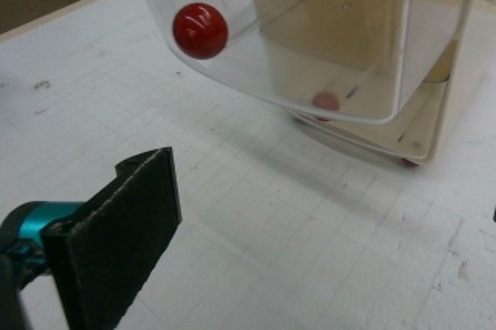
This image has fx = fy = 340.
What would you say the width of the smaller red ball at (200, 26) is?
1.7 cm
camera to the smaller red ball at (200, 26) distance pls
10.1 cm
